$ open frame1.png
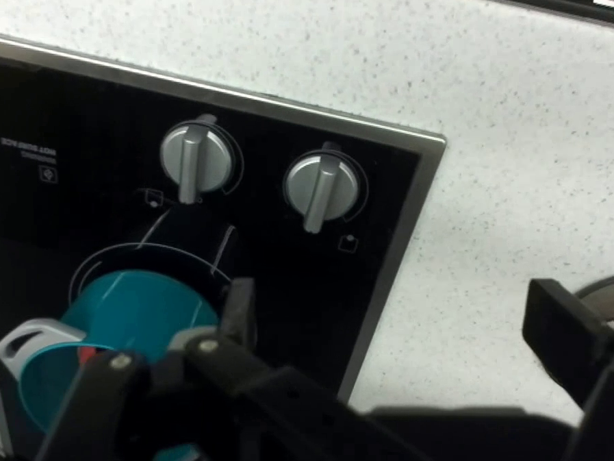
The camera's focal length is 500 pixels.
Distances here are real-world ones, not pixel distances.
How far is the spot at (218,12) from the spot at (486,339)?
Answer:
26.6 centimeters
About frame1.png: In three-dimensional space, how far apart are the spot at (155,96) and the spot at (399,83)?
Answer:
13.2 centimeters
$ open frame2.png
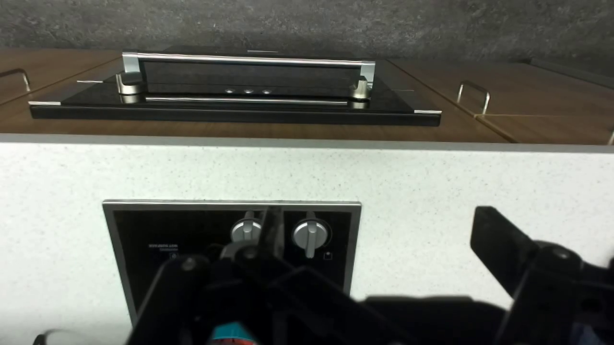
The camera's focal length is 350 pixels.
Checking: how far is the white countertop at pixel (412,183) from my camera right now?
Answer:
41.2 centimeters
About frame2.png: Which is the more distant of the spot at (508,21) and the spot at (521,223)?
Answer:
The spot at (508,21)
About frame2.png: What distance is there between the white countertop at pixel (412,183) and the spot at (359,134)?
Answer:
10.4 centimeters
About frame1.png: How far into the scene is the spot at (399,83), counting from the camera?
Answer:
26.1 centimeters
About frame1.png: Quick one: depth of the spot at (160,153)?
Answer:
28.9 centimeters
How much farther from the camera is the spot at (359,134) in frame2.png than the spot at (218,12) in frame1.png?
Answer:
22.2 centimeters
